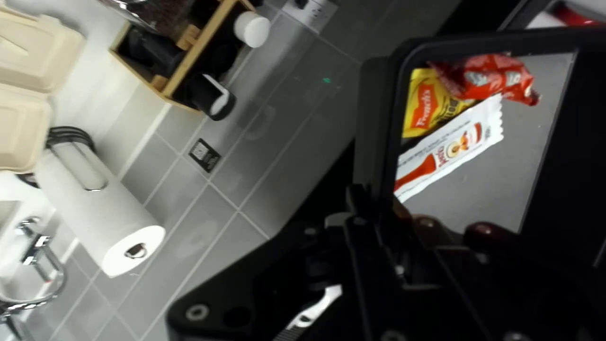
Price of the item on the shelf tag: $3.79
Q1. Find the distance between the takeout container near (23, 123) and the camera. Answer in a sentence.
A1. The camera sees the takeout container near (23, 123) at a depth of 0.658 meters.

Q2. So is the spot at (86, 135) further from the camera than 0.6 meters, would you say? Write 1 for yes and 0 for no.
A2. 1

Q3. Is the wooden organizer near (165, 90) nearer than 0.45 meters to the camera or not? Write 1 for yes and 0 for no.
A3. 0

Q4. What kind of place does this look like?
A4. A kitchen or break-room counter area

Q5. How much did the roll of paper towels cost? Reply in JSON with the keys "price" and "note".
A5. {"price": null, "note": "The photo doesn't show what the paper towels cost, so I can't tell."}

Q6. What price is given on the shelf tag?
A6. The shelf tag gives a price of $3.79.

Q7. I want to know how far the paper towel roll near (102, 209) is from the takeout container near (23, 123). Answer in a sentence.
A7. A straight line from the paper towel roll near (102, 209) to the takeout container near (23, 123) would be 0.216 meters long.

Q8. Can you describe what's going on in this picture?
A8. This is a tilted view of a kitchen-like area with grey tiles, seen past the dark parts of a gripper. A black-rimmed tray or bin holds a few colourful packets, including red, yellow and white ones. On the left are a roll of paper towels on a holder, an open beige takeout container, a chrome faucet and a wooden organizer.

